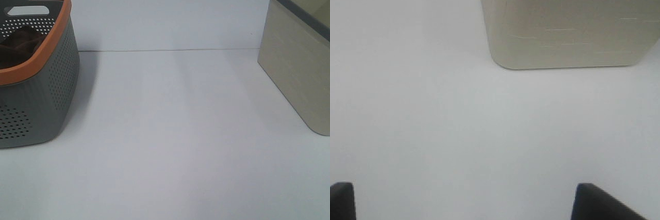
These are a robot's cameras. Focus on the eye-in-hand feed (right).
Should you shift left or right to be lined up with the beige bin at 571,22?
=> Pretty sure it's right.
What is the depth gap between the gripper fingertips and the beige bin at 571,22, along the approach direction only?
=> About 0.283 m along the axis.
